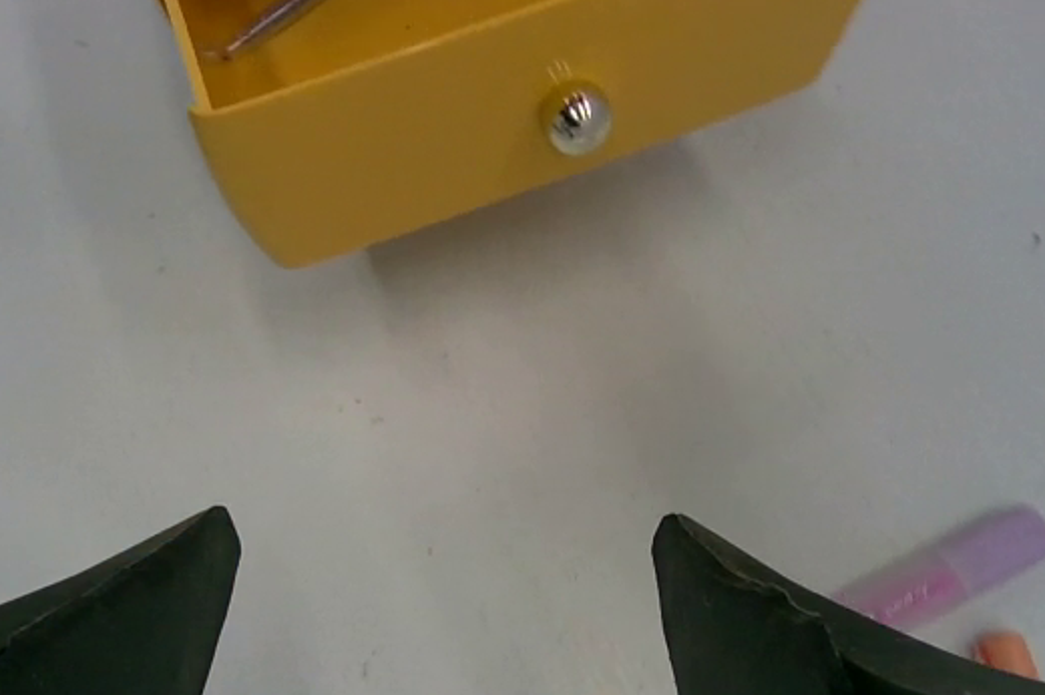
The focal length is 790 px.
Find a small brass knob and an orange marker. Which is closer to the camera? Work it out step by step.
Small brass knob: at (577, 111), depth: about 24.7 cm
Orange marker: at (1005, 651), depth: about 30.3 cm
Comparison: 24.7 < 30.3
Answer: small brass knob
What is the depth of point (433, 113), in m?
0.238
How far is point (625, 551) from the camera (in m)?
0.340
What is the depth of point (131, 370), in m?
0.382
